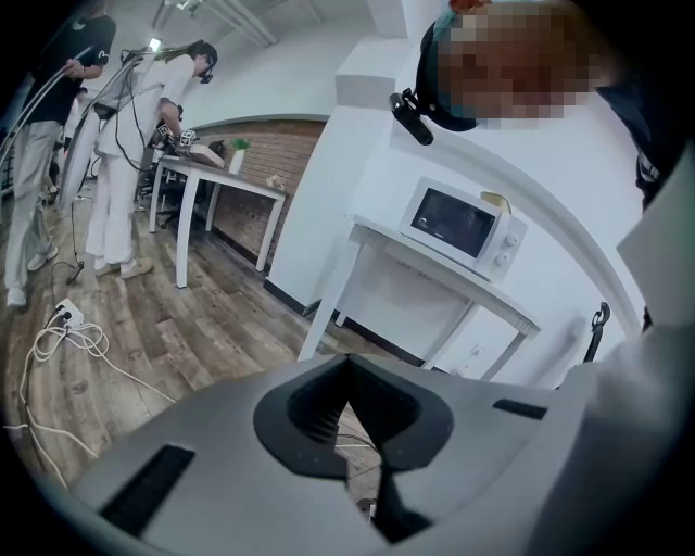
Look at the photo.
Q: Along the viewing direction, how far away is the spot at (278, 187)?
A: 122.8 centimeters.
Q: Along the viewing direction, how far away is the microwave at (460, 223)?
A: 49.5 centimeters.
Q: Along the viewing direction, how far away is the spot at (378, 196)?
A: 102.0 centimeters.
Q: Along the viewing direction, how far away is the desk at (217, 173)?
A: 69.2 centimeters.
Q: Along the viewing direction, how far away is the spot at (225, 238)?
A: 166.8 centimeters.
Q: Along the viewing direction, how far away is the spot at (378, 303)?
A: 113.0 centimeters.
